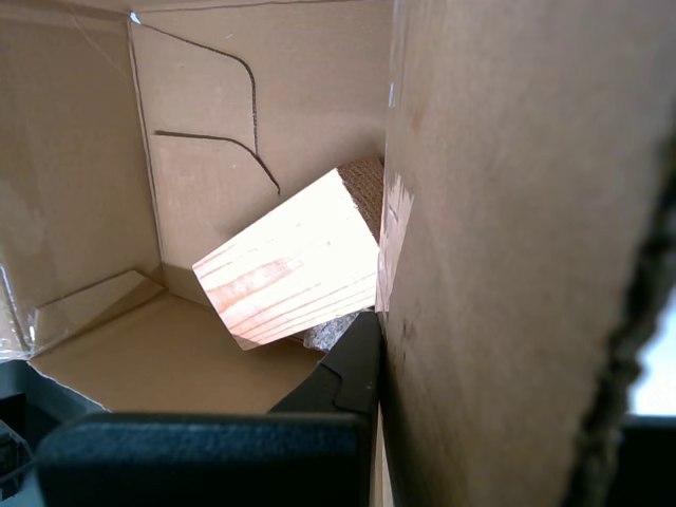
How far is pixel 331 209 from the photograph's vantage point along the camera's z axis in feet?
0.582

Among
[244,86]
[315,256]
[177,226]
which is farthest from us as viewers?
[177,226]

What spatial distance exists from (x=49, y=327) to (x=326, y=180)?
0.684 feet

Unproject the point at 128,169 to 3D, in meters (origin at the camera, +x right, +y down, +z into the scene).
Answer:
(-0.146, -0.061, 0.277)

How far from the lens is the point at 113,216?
0.275 m

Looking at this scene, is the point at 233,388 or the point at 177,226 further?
the point at 177,226

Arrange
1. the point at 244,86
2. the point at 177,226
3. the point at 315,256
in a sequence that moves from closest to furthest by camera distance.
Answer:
1. the point at 315,256
2. the point at 244,86
3. the point at 177,226

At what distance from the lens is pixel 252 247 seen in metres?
0.208

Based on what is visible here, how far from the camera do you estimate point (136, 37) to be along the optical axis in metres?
0.257

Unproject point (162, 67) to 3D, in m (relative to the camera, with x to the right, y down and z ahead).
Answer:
(-0.114, -0.120, 0.255)

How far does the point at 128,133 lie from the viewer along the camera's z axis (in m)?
0.272

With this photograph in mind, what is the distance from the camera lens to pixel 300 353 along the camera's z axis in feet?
0.872

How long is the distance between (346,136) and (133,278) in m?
0.194

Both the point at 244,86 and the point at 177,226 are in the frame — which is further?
the point at 177,226

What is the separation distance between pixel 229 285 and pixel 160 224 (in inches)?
4.43

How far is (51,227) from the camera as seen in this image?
24.4 centimetres

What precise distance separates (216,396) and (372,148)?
0.531ft

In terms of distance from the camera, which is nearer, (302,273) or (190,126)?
(302,273)

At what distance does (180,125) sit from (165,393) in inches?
6.52

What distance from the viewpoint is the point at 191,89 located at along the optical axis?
24.9 cm

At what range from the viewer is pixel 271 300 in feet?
0.719

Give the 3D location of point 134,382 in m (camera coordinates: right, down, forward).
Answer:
(-0.123, 0.073, 0.242)

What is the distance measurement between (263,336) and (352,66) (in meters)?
0.152
